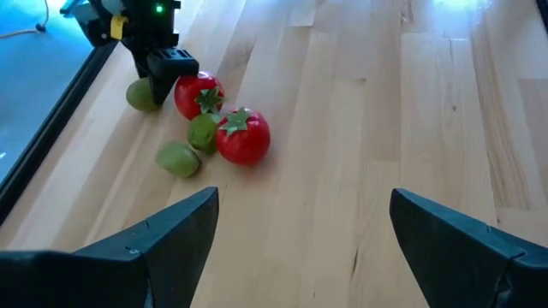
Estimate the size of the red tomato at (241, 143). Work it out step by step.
Actual span ≈ 6.5 cm
Edges: (235, 162), (252, 110)
Apparent span = √((252 − 235)² + (162 − 110)²) = 55 px
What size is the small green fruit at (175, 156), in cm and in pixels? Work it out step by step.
Actual span ≈ 5.2 cm
Edges: (162, 147), (196, 171)
Apparent span = √((196 − 162)² + (171 − 147)²) = 42 px
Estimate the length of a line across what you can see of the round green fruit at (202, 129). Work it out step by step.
Actual span ≈ 4.7 cm
Edges: (200, 149), (205, 114)
Apparent span = √((205 − 200)² + (149 − 114)²) = 35 px
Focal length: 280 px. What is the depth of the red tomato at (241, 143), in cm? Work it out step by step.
Depth = focal length × actual span / apparent span = 280 × 6.5 / 55 = 33.1 cm
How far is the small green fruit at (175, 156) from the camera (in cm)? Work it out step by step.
Depth = focal length × actual span / apparent span = 280 × 5.2 / 42 = 34.7 cm
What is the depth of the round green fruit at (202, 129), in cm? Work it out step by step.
Depth = focal length × actual span / apparent span = 280 × 4.7 / 35 = 37.6 cm
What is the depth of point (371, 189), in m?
0.320
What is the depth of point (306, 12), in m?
0.488
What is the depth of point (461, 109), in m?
0.347
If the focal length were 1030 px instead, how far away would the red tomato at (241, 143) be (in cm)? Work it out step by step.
Depth = focal length × actual span / apparent span = 1030 × 6.5 / 55 = 121.7 cm
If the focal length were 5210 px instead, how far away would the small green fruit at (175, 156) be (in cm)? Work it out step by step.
Depth = focal length × actual span / apparent span = 5210 × 5.2 / 42 = 645.0 cm
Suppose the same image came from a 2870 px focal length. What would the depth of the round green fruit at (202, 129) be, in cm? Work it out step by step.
Depth = focal length × actual span / apparent span = 2870 × 4.7 / 35 = 385.4 cm
